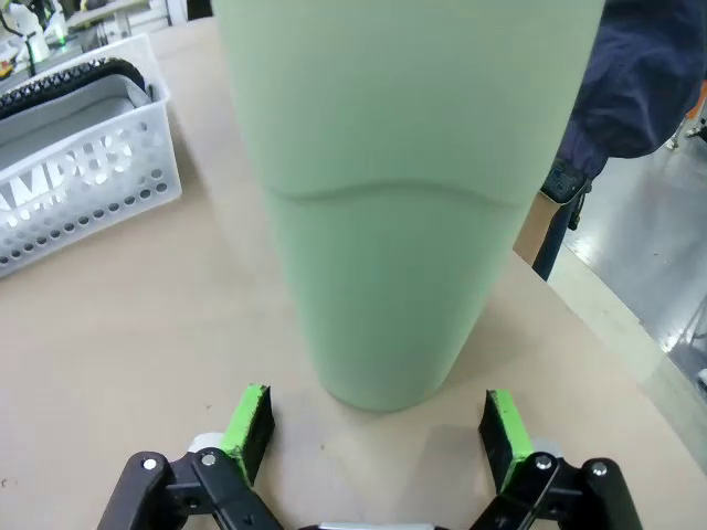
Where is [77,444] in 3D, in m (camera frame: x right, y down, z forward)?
(-0.127, 0.079, 0.148)

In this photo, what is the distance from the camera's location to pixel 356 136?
0.07 m

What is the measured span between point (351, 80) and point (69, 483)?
0.19 meters

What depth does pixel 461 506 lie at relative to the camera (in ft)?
0.41

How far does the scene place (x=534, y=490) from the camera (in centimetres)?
8.0

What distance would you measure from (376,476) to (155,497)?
0.269 feet

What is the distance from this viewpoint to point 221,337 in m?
0.18

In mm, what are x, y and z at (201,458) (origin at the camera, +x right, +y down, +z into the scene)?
(-38, 47, 93)

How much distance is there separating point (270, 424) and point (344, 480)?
35 millimetres

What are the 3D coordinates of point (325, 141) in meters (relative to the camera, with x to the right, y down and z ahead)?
(-0.004, -0.025, 0.071)

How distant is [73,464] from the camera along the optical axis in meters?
0.14

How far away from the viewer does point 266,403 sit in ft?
0.46

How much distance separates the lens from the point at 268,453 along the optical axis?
0.14 metres

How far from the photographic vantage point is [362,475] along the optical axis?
135 mm

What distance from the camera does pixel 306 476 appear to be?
0.445 ft
